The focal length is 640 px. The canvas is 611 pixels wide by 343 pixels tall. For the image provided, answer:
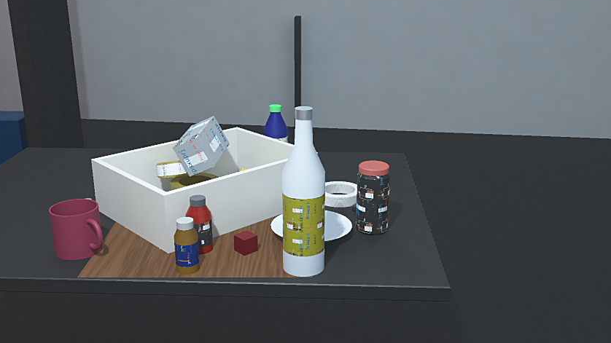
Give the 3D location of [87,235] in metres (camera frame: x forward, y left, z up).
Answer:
(1.209, 0.410, -0.121)

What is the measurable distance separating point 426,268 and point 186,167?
22.87 inches

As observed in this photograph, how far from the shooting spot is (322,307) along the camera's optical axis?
2306mm

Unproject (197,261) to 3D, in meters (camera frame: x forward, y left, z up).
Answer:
(1.165, 0.196, -0.164)

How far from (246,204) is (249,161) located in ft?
0.999

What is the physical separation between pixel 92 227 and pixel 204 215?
21.3cm

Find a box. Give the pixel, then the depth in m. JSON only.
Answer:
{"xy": [201, 146], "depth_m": 1.400}

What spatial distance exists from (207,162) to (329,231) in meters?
0.316

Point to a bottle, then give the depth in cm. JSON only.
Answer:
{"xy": [201, 222], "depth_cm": 121.3}

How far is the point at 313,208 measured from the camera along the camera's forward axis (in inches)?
43.73

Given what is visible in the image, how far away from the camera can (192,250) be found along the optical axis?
1147 mm

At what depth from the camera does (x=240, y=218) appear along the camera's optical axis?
4.413 feet

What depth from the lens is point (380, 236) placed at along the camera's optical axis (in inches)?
51.75

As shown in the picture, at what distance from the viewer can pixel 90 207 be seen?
1265mm

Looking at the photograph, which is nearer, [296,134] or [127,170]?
[296,134]

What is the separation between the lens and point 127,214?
1331 millimetres

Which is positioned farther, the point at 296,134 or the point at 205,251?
the point at 205,251

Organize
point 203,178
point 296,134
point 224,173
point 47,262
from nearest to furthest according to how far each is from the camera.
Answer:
point 296,134 < point 47,262 < point 203,178 < point 224,173

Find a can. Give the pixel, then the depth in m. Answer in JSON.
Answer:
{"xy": [170, 169], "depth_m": 1.440}

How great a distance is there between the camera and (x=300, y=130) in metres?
1.086
